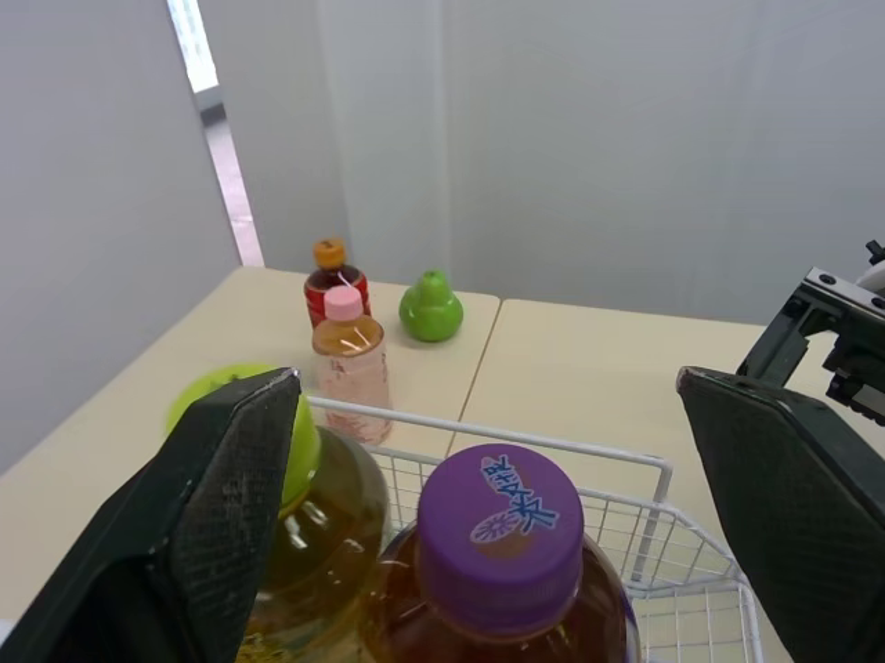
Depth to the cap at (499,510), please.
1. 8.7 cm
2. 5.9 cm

1.

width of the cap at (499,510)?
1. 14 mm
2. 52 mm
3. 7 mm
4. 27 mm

4.

